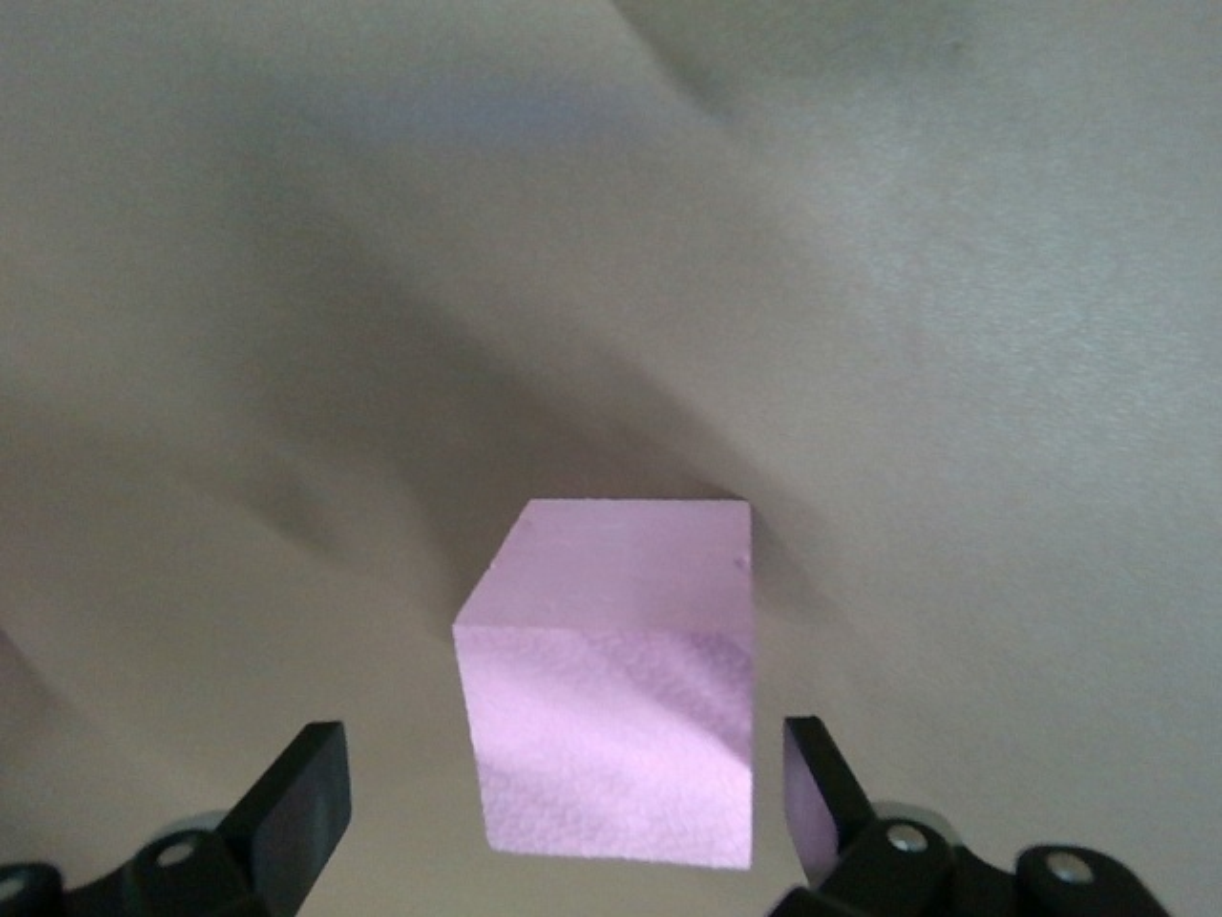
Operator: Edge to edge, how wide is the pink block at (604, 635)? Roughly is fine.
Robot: Around 6 cm, I'd say.
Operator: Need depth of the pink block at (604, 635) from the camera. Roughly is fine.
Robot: 14 cm, roughly.
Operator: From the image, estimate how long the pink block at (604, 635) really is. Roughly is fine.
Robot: I make the pink block at (604, 635) about 8 cm.
